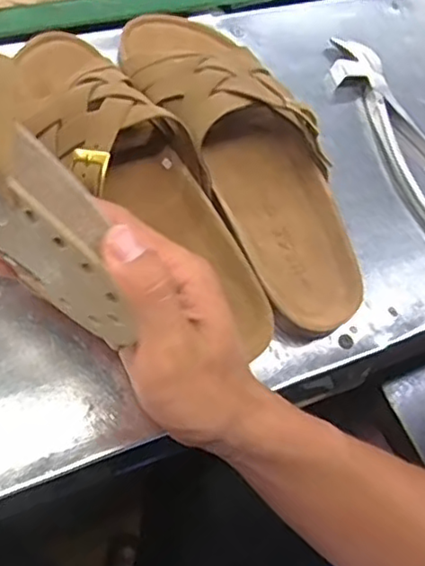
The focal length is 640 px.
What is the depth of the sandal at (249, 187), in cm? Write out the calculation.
Opposite edges: (146, 15), (341, 326)
True span ≈ 25.1 cm
Span in pixels = √((341 - 146)² + (326 - 15)²) = 367 px
Depth = focal length × true span / span in pixels = 640 × 25.1 / 367 = 43.8 cm
